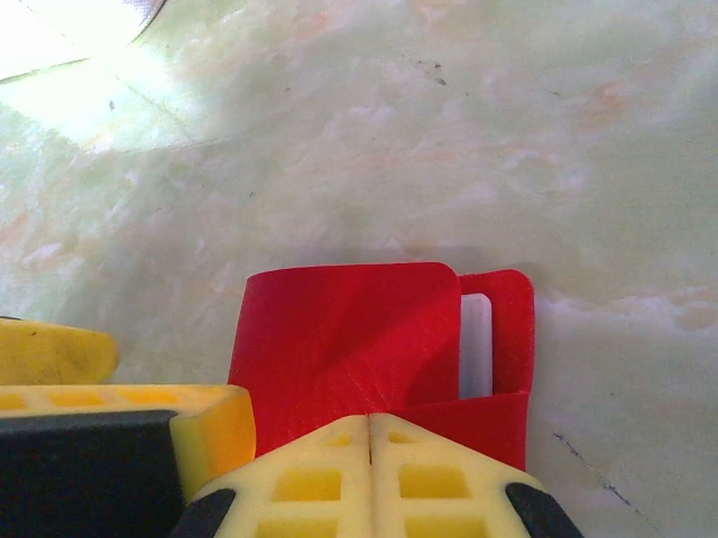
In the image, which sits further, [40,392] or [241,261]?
[241,261]

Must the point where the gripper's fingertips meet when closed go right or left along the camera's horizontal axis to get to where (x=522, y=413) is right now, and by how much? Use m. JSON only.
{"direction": "right", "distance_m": 0.031}

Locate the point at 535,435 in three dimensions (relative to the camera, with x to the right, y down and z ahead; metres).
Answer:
(0.039, 0.037, 0.097)

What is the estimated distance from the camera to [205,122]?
7.50 inches

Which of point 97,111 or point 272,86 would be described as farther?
point 97,111

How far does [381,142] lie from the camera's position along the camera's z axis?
14.4 cm

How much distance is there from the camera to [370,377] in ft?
0.332

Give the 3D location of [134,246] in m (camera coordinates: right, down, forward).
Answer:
(-0.097, -0.010, 0.185)

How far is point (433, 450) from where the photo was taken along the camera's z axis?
75 millimetres

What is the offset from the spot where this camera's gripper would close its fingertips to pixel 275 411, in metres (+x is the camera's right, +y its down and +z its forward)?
(-0.024, 0.000, 0.018)

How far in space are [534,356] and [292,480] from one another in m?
0.062

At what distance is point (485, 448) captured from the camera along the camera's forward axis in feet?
0.292

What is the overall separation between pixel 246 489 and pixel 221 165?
0.140 meters

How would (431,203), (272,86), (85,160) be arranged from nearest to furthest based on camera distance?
(431,203), (272,86), (85,160)

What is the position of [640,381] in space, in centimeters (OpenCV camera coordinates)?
(5.9, 2.4, 9.2)

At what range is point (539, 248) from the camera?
0.111 metres

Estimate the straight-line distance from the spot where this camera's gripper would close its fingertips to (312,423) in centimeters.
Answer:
1.9

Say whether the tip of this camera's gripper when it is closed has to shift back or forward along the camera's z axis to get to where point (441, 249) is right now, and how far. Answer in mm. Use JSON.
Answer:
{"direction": "forward", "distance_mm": 29}

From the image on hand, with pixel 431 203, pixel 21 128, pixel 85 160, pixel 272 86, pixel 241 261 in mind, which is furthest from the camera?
pixel 21 128

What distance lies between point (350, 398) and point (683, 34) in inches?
4.94

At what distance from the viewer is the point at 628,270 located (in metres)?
0.100

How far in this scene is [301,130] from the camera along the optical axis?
6.38 inches

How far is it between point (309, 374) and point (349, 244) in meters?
0.045

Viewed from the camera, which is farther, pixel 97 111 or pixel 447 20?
pixel 97 111

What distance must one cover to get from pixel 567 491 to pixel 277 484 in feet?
0.206

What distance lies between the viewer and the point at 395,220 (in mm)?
132

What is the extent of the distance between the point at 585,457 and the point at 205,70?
212 mm
